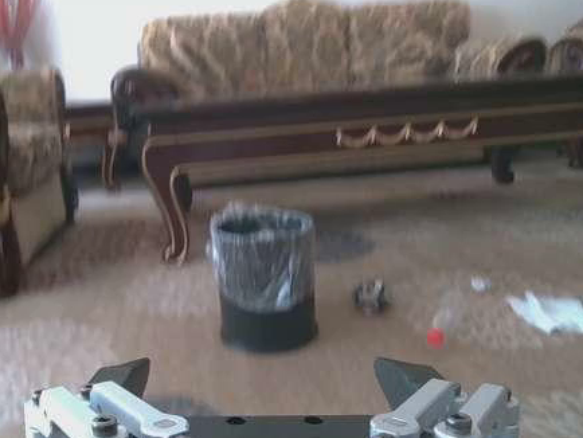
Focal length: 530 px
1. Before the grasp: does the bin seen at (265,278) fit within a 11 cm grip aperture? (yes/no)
No
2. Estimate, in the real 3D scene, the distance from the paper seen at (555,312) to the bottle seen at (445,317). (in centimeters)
26.9 cm
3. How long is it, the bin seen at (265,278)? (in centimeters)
33.4 cm
